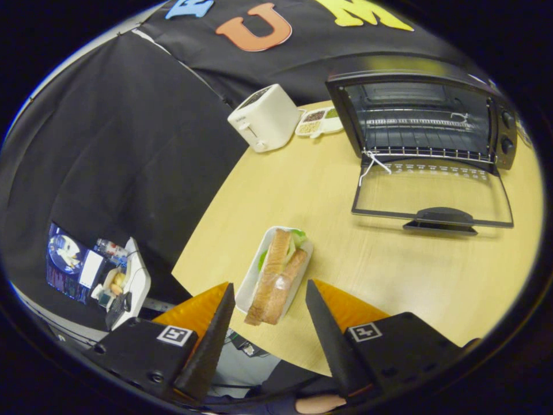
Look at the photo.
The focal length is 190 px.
[request] Give me the direct distance from the small dish @ (319, 122) to the surface at (348, 231).
[reply] approximately 41.6 cm
[request] Tell me which of the table @ (415, 276) and the small dish @ (319, 122) is more distant from the lens.
[reply] the small dish
[request] What's the distance from my viewpoint to the toaster @ (265, 118)?
[reply] approximately 45.5 cm
[request] Which would the camera see as farther away: the surface at (348, 231) or the surface at (393, 279)?
[reply] the surface at (348, 231)
[request] Tell me whether the surface at (326, 159) is closer to the camera than the surface at (212, 217).
[reply] yep
[request] From the viewpoint of this shot, is the surface at (327, 206) under 60 cm away?
[reply] yep
[request] Tell me the distance from the camera to the surface at (293, 170).
[reply] approximately 47.7 cm
[request] Report the depth value at the surface at (257, 197).
[reply] approximately 48.8 cm
